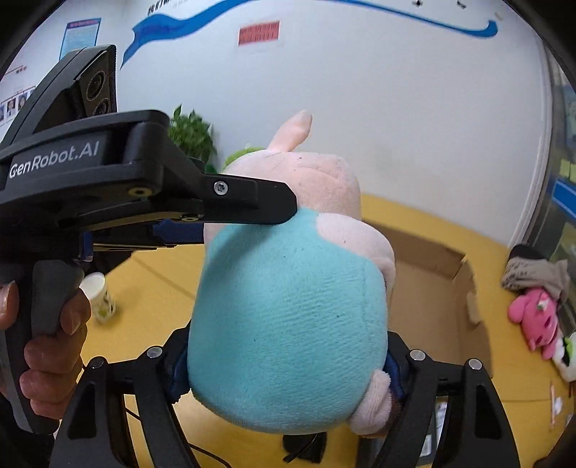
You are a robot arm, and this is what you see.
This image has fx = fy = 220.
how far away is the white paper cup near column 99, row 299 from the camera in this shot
Roughly 0.262 metres.
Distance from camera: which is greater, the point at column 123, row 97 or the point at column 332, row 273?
I'd go with the point at column 123, row 97.
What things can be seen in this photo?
A teal and pink plush toy, a black gripper, a hand, a cardboard box, a white cup, a green plant, a pink soft toy and a whiteboard are in view.
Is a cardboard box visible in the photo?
Yes, it is.
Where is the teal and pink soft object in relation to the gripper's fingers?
The teal and pink soft object is between the two black gripper fingers.
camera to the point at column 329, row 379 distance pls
The camera is 0.063 metres from the point at column 329, row 379.
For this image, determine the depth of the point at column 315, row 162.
The point at column 315, row 162 sits about 0.104 metres away.
